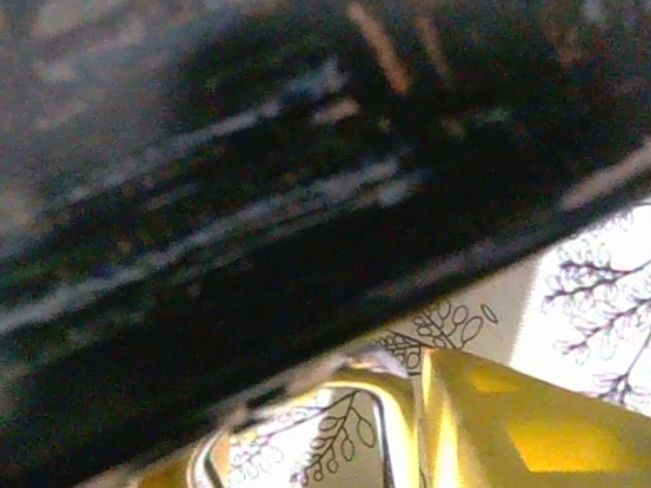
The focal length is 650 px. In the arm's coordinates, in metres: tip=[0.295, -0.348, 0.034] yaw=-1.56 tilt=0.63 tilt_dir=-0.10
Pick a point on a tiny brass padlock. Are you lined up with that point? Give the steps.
Tiny brass padlock: pixel (394, 457)
Where the gripper would land if lowered vertically: (320, 368)
Offset right in the picture: about 0.012 m
Offset up in the picture: about -0.014 m
Picture right, in the arm's axes = (cos(yaw), sin(yaw)) = (cos(-1.56), sin(-1.56)) = (0.011, -1.000)
Picture up, in the arm's axes = (-sin(yaw), cos(yaw)) = (1.000, 0.011)
Move = offset right * picture right + offset up * picture up = 0.012 * (0.011, -1.000) + (-0.014) * (1.000, 0.011) = (-0.014, -0.012) m
Target = tip + move = (0.295, -0.348) + (-0.014, -0.012) = (0.281, -0.360) m
Distance to move = sqrt((-0.014)^2 + (-0.012)^2) = 0.018 m
Lined up (within 0.02 m)? 0.018 < 0.02, so yes
